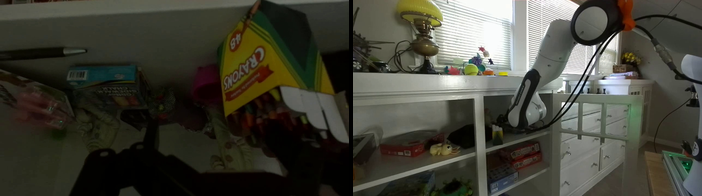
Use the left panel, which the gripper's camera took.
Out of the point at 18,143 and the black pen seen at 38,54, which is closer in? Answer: the black pen seen at 38,54
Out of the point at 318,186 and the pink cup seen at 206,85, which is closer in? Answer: the point at 318,186
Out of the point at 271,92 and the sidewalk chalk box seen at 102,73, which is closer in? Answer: the point at 271,92
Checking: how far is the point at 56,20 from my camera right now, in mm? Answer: 190 mm
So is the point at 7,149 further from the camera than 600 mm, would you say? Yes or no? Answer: no
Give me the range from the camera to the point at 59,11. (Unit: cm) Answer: 18.9 cm
